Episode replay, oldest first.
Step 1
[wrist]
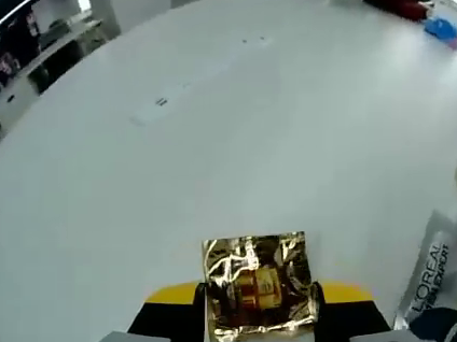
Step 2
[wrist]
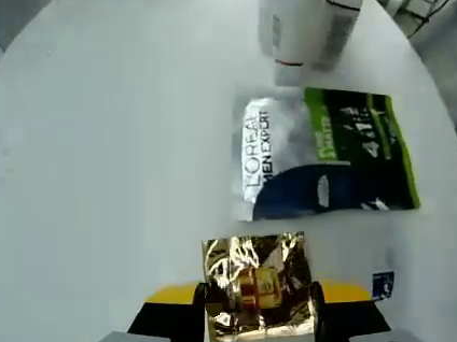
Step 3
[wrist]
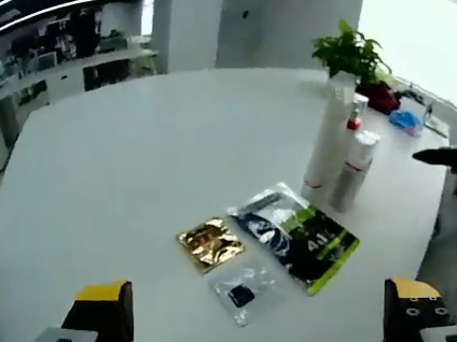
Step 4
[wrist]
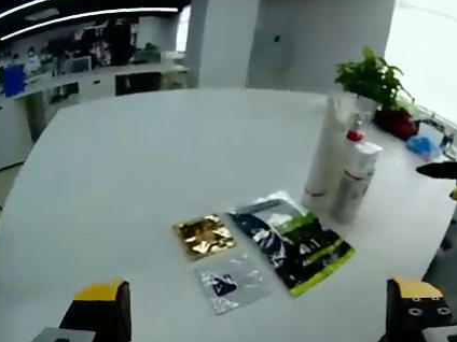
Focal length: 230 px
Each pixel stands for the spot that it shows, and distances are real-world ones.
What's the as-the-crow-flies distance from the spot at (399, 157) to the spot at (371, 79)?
47.9 centimeters
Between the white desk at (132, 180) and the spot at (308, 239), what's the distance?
29.7 centimeters
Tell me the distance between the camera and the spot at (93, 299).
7.9 centimeters
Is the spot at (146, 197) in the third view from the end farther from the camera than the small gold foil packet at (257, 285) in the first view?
yes
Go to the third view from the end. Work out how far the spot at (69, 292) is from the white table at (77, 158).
12.6 centimeters
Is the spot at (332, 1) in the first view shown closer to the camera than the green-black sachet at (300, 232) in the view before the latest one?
no
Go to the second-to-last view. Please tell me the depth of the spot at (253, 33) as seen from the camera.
279.2 centimeters
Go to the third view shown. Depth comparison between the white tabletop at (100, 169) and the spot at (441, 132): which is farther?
the spot at (441, 132)
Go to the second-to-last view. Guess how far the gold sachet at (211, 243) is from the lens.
26.6 centimeters
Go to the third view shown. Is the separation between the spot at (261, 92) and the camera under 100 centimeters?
yes
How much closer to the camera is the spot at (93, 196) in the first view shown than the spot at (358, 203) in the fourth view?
8.6 centimeters
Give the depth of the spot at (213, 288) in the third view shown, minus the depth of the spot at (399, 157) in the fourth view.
-39.7 centimeters
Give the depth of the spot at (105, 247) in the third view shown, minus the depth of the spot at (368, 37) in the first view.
-11.6 centimeters
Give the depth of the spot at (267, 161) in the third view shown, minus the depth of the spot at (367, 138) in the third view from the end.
25.7 centimeters
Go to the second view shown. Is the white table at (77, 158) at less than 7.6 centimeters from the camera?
no
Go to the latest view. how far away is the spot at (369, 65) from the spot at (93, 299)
121.6 centimeters
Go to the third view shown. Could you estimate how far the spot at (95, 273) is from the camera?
21.2 centimeters
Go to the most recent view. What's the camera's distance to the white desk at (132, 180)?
37.4 centimeters
